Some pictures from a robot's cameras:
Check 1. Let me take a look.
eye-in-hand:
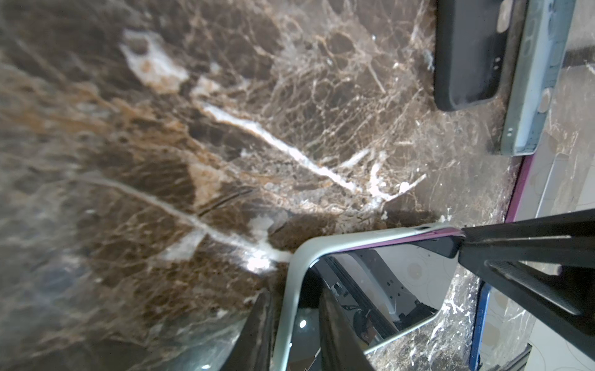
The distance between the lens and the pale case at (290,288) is 0.091 m.
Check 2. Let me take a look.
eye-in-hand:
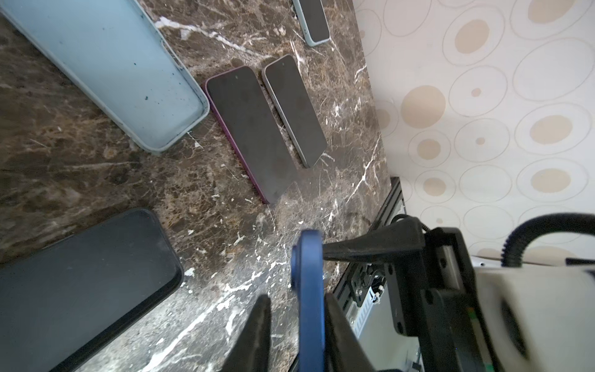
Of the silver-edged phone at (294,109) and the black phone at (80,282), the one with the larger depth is the silver-edged phone.
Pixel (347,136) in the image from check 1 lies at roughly 0.104 m from the camera.
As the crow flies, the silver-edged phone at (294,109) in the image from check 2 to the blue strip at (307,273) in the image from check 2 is 0.265 m.
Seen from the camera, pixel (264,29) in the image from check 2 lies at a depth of 0.279 m.
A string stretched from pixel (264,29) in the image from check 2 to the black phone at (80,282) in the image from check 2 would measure 0.309 m.
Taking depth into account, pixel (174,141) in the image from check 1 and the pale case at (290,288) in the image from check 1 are 0.071 m apart.
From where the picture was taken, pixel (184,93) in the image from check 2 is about 0.196 m away.
